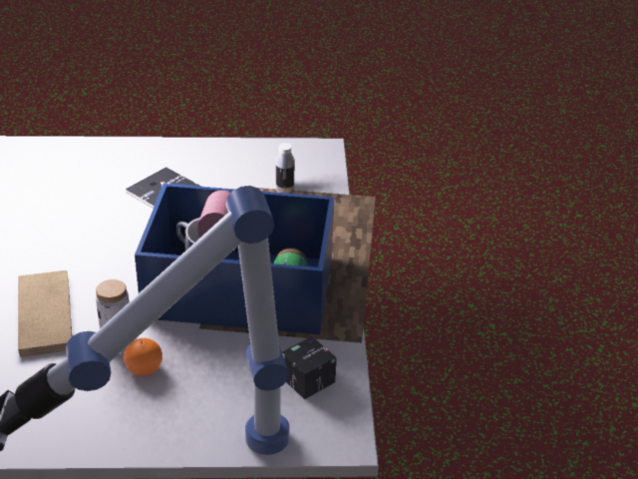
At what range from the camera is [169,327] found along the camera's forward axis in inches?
82.10

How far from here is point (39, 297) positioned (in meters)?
2.117

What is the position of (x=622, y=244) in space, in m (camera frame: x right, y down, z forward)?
(1.087, 0.020, 3.583)

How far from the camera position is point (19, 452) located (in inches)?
71.17

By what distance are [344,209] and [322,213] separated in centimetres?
24.9

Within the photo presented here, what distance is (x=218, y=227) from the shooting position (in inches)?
59.68

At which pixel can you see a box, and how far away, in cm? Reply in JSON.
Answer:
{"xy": [43, 312], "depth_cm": 207.9}

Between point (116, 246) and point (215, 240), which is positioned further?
point (116, 246)

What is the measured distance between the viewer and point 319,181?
8.337 ft

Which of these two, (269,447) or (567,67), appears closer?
(269,447)

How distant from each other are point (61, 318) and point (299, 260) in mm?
513

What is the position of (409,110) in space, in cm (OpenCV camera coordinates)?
(38.9, -55.7, 431.5)

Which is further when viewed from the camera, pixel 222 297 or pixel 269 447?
pixel 222 297

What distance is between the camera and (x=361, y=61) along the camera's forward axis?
4.669 m

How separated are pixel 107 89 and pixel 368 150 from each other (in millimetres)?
1215

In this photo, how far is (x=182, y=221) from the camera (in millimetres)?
2255

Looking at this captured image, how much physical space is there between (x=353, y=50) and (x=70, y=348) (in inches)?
136.07

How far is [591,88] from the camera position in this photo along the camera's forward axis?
452.2cm
